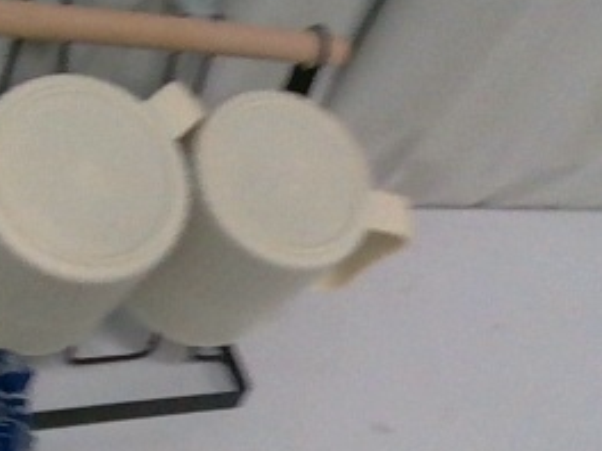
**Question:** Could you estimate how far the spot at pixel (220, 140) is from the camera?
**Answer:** Looks like 13.3 in.

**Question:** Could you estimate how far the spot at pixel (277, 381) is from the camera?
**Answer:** Looks like 19.4 in.

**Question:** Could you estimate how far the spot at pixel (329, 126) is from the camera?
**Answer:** Looks like 14.7 in.

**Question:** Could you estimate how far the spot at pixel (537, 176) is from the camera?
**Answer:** Looks like 26.1 in.

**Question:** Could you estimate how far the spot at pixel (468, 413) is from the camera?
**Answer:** Looks like 21.1 in.

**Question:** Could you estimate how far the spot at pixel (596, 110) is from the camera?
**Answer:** Looks like 24.7 in.

